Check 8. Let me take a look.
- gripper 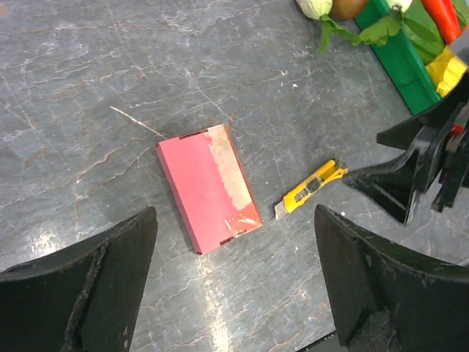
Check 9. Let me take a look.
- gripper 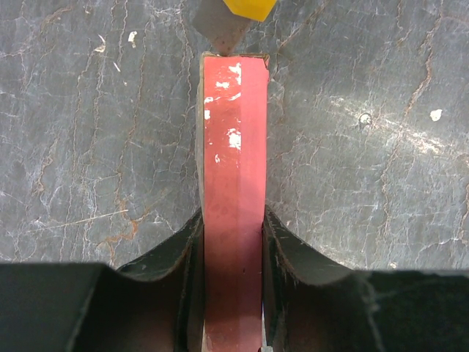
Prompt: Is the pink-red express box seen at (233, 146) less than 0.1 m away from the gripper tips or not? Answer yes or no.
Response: yes

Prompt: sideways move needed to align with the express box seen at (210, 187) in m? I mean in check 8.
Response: left 0.028

